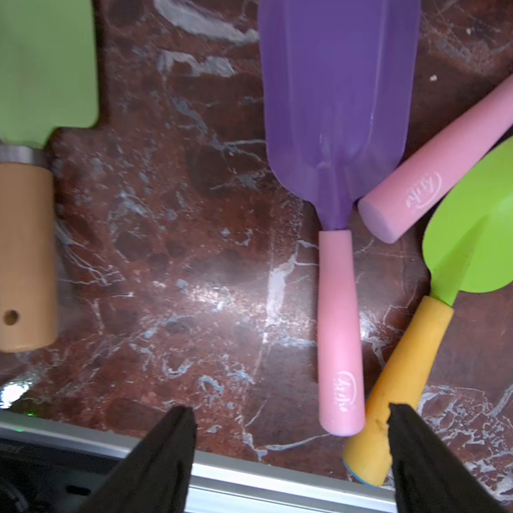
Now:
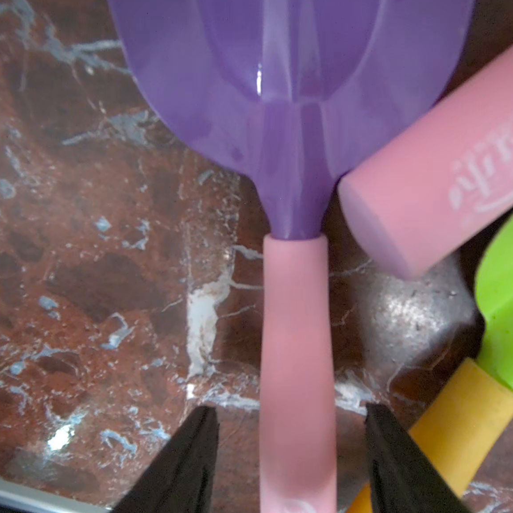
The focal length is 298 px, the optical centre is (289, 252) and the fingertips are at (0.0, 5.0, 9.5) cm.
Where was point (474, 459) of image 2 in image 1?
[432, 346]
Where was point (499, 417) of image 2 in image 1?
[443, 320]
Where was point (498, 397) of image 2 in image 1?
[441, 308]
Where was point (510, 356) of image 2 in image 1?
[444, 288]
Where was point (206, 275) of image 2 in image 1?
[281, 259]
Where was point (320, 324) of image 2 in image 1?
[350, 277]
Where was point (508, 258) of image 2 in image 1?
[435, 235]
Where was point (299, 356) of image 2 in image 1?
[343, 291]
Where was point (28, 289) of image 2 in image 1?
[170, 275]
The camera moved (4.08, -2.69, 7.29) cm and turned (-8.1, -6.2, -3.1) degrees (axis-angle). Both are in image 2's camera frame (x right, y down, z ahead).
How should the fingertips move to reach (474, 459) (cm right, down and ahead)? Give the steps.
In image 1: (432, 346)
Lens distortion: small
Without the rotation = (432, 346) rotated by (8.1, 6.2, 3.1) degrees = (463, 314)
Disparity in y = 314 − 459 = -145 px
Pixels from centre = 314 − 252 = 62 px
Depth = (focal length × move down − pixels from centre × move ahead) / disparity = (298 × (-2.69) − 62 × 7.29) / (-145) = (-801.62 − 451.98) / (-145) = -1253.6 / (-145) = 8.6 cm
Right of the camera ≈ 5.4 cm
Down from the camera ≈ 5.6 cm
From the fingertips = (right, down, depth) − fingertips = (5.4, 5.6, 8.6) − (0.0, 5.0, 9.5) = (5.4, 0.6, -0.9) cm
Between the fingers? no
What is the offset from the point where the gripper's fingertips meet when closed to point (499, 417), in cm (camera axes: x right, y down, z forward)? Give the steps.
In image 1: (443, 320)
Lens distortion: small
Without the rotation = (443, 320) rotated by (8.1, 6.2, 3.1) degrees = (479, 289)
Disparity in y = 289 − 417 = -128 px
Pixels from centre = 289 − 252 = 37 px
Depth = (focal length × move down − pixels from centre × move ahead) / disparity = (298 × (-2.69) − 37 × 7.29) / (-128) = (-801.62 − 269.73) / (-128) = -1071.35 / (-128) = 8.4 cm
Right of the camera ≈ 5.9 cm
Down from the camera ≈ 4.4 cm
From the fingertips = (right, down, depth) − fingertips = (5.9, 4.4, 8.4) − (0.0, 5.0, 9.5) = (5.9, -0.6, -1.1) cm
Between the fingers? no
